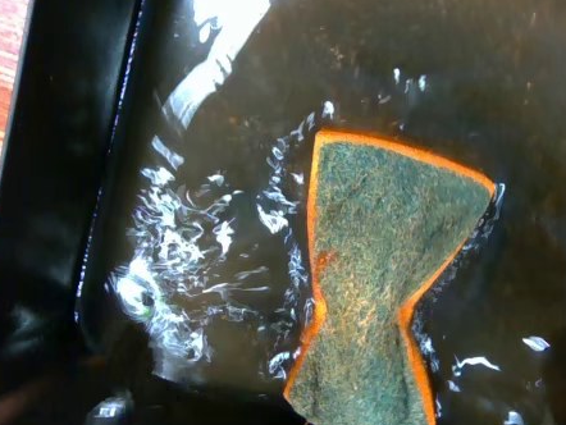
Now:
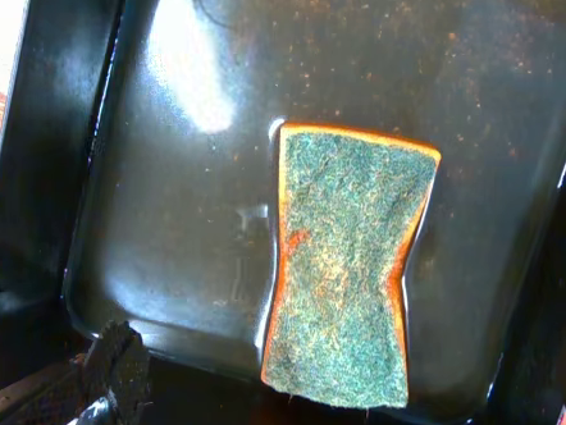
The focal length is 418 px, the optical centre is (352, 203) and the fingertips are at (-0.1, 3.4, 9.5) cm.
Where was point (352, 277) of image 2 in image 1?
[379, 311]
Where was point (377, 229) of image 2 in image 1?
[412, 260]
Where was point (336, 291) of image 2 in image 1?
[359, 325]
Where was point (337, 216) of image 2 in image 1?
[369, 241]
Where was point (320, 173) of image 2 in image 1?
[356, 190]
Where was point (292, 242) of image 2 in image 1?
[320, 263]
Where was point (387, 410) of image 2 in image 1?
out of view
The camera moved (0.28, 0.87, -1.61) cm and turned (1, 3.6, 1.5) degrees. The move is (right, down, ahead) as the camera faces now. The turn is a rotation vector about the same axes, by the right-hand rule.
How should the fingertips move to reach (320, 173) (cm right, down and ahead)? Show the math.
In image 1: (356, 190)
Lens distortion: small
With the camera's turn undone = (356, 190) rotated by (-1, -3.6, -1.5) degrees = (329, 198)
Parallax in y = 198 - 173 = 25 px
Pixels from centre = 198 - 203 = -5 px
Depth = (focal length × move down - pixels from centre × move ahead) / parallax = (418 × 0.87 - (-5) × (-1.61)) / 25 = (363.66 - 8.05) / 25 = 355.61 / 25 = 14.2 cm
Right of the camera = (x - centre x) × depth / focal length = (320 - 352) × 14.2 / 418 = -1.1 cm
Down from the camera = (y - centre y) × depth / focal length = (173 - 203) × 14.2 / 418 = -1.0 cm
Offset = (right, down, depth) - fingertips = (-1.1, -1.0, 14.2) - (-0.1, 3.4, 9.5) = (-1.0, -4.4, 4.7) cm
Between the fingers? no
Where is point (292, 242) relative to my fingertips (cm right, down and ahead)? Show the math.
In image 1: (320, 263)
Lens distortion: small
With the camera's turn undone = (320, 263) rotated by (-1, -3.6, -1.5) degrees = (295, 272)
Parallax in y = 272 - 242 = 30 px
Pixels from centre = 272 - 203 = 69 px
Depth = (focal length × move down - pixels from centre × move ahead) / parallax = (418 × 0.87 - 69 × (-1.61)) / 30 = (363.66 - (-111.09)) / 30 = 474.75 / 30 = 15.8 cm
Right of the camera = (x - centre x) × depth / focal length = (292 - 352) × 15.8 / 418 = -2.3 cm
Down from the camera = (y - centre y) × depth / focal length = (242 - 203) × 15.8 / 418 = 1.5 cm
Offset = (right, down, depth) - fingertips = (-2.3, 1.5, 15.8) - (-0.1, 3.4, 9.5) = (-2.2, -1.9, 6.3) cm
Between the fingers? no
